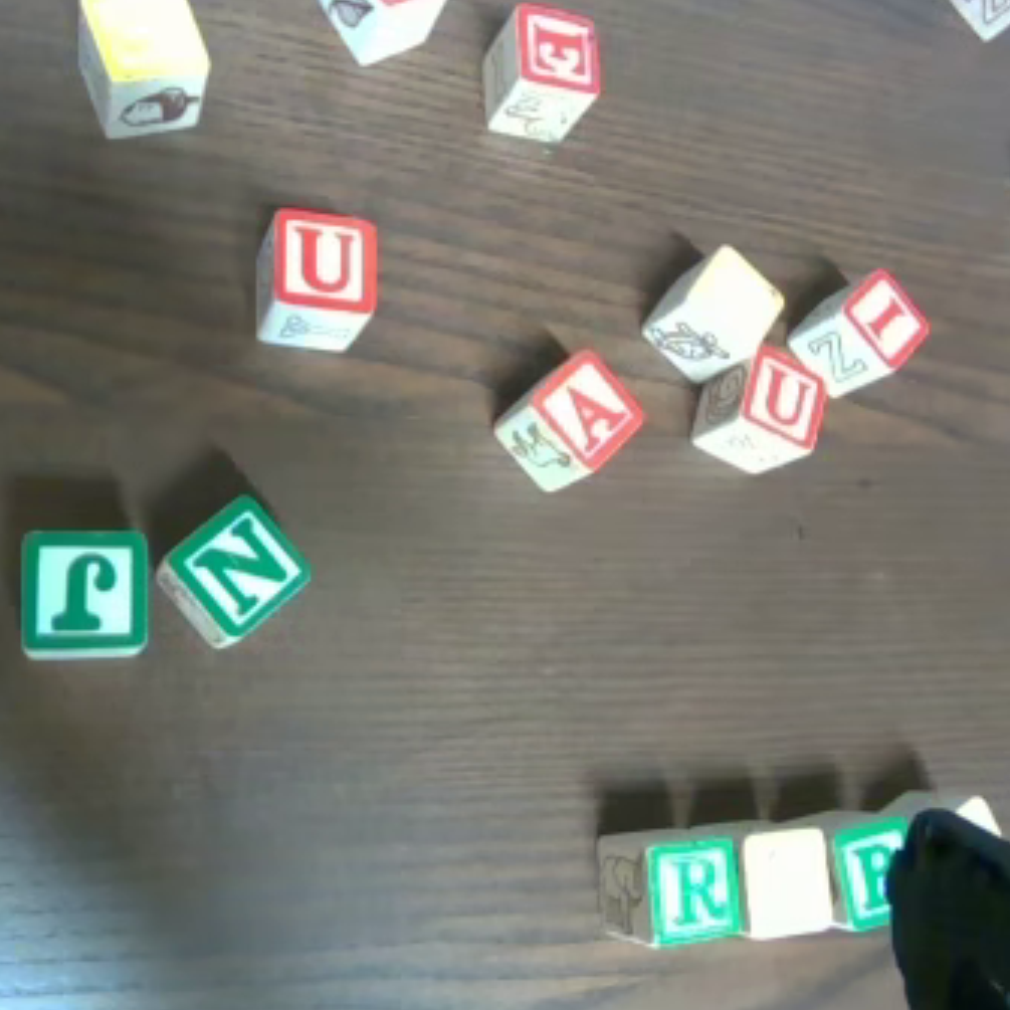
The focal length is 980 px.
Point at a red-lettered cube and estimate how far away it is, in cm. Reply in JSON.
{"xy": [318, 269], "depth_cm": 28.6}
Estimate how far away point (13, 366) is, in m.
0.282
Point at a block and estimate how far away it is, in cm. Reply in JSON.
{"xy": [713, 321], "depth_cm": 33.1}
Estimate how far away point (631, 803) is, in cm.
31.8
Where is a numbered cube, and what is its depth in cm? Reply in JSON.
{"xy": [82, 586], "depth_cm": 24.8}
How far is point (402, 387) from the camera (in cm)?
32.1
